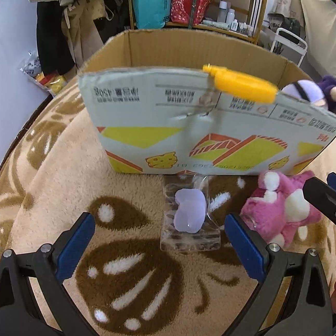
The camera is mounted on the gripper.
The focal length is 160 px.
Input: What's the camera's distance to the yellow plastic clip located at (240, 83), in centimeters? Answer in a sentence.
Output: The z-distance from the camera to the yellow plastic clip located at (240, 83) is 4.1 centimeters.
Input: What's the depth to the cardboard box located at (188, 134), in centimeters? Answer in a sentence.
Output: The cardboard box located at (188, 134) is at a depth of 11.0 centimeters.
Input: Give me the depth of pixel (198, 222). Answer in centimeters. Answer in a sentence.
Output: The z-distance from the camera to pixel (198, 222) is 13.9 centimeters.
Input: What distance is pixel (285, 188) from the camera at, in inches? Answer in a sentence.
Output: Pixel (285, 188) sits 4.8 inches from the camera.
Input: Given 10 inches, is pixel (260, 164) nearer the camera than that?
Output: yes
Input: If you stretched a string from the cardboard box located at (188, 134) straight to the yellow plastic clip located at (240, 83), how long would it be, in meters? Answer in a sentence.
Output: Measured in 3D, the distance from the cardboard box located at (188, 134) to the yellow plastic clip located at (240, 83) is 0.069 meters.
